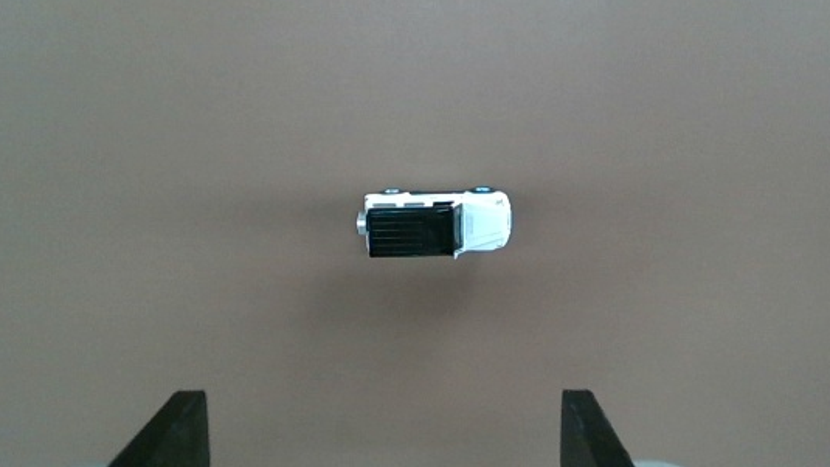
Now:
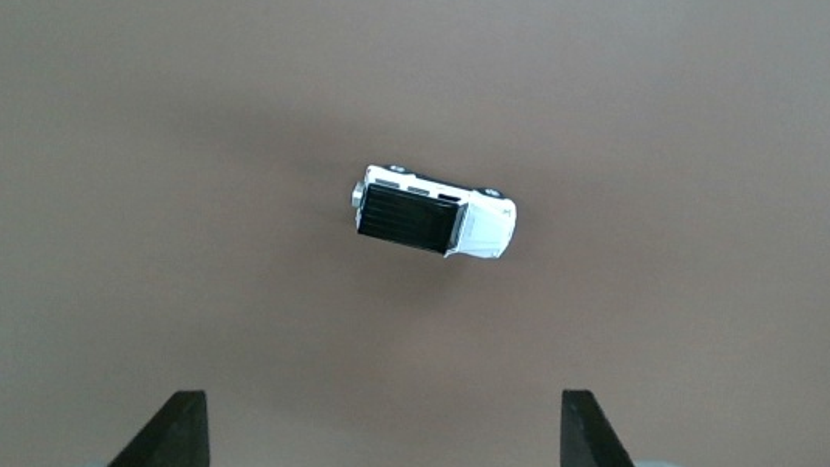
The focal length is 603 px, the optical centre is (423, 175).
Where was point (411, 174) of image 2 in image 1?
[405, 192]
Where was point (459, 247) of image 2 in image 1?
[466, 246]
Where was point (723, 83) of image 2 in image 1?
[661, 35]
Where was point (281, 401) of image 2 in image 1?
[344, 436]
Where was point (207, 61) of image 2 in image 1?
[200, 142]
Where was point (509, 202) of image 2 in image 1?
[500, 193]
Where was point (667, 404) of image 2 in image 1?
[704, 345]
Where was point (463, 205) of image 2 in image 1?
[457, 206]
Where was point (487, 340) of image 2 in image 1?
[518, 328]
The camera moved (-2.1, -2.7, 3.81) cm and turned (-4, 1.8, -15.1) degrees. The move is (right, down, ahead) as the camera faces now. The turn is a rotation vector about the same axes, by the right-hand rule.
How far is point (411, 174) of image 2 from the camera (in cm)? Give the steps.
In image 1: (405, 192)
Lens distortion: small
Corrected for the turn = (405, 192) rotated by (4, -1.8, 15.1) degrees = (388, 143)
Parallax in y = 143 - 174 = -31 px
Pixels from centre = 143 - 175 = -32 px
Depth = (focal length · move down - pixels from centre · move ahead) / parallax = (603 · (-2.7) - (-32) · 3.81) / (-31) = (-1628.1 - (-121.92)) / (-31) = -1506.18 / (-31) = 48.6 cm
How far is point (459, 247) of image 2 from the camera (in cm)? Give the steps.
In image 1: (466, 246)
Lens distortion: small
Corrected for the turn = (466, 246) rotated by (4, -1.8, 15.1) degrees = (433, 210)
Parallax in y = 210 - 247 = -37 px
Pixels from centre = 210 - 175 = 35 px
Depth = (focal length · move down - pixels from centre · move ahead) / parallax = (603 · (-2.7) - 35 · 3.81) / (-37) = (-1628.1 - 133.35) / (-37) = -1761.45 / (-37) = 47.6 cm
